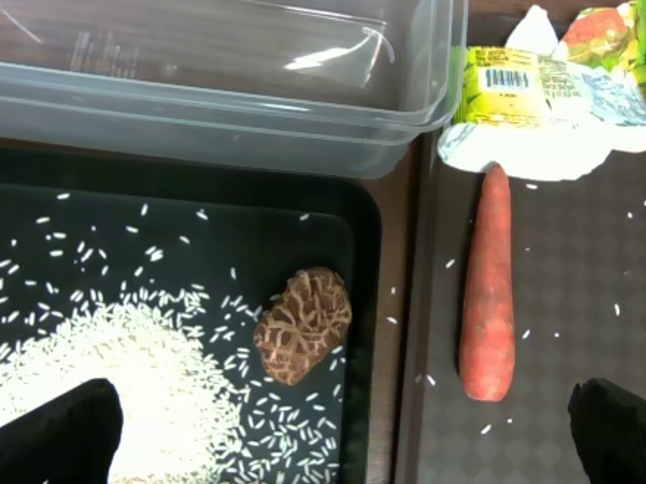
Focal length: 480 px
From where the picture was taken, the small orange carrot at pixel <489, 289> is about 10.0 inches away.
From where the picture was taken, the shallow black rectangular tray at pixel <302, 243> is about 11.1 inches away.
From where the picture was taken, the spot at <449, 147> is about 11.3 inches away.
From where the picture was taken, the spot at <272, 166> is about 10.7 inches away.
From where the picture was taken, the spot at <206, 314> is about 10.7 inches away.
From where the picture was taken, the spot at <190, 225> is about 11.1 inches away.
